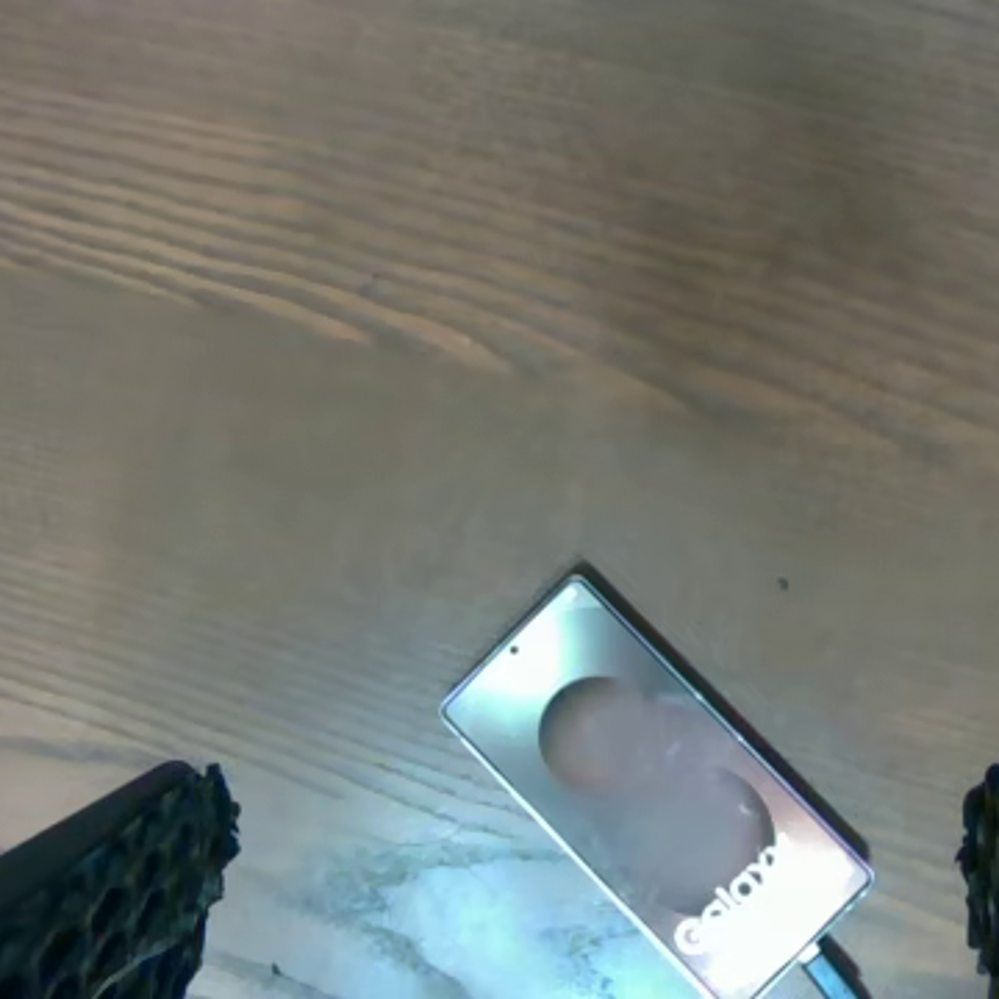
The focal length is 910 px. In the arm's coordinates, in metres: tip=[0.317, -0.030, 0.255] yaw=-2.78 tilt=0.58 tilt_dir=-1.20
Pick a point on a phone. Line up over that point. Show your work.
Phone: pixel (659, 795)
Spot straight below the gripper: (599, 672)
Gap right in the picture ~ 0.024 m
Gap up in the picture ~ -0.047 m
Picture right, in the arm's axes = (cos(yaw), sin(yaw)) = (cos(-2.78), sin(-2.78)) = (-0.935, -0.354)
Picture up, in the arm's axes = (-sin(yaw), cos(yaw)) = (0.354, -0.935)
Move = gap right * picture right + gap up * picture up = 0.024 * (-0.935, -0.354) + (-0.047) * (0.354, -0.935) = (-0.039, 0.035) m
New position = tip + move = (0.317, -0.030) + (-0.039, 0.035) = (0.278, 0.005) m
Distance to move = sqrt((-0.039)**2 + 0.035**2) = 0.052 m
Lined up already (within 0.02 m)? 0.052 >= 0.02, so no
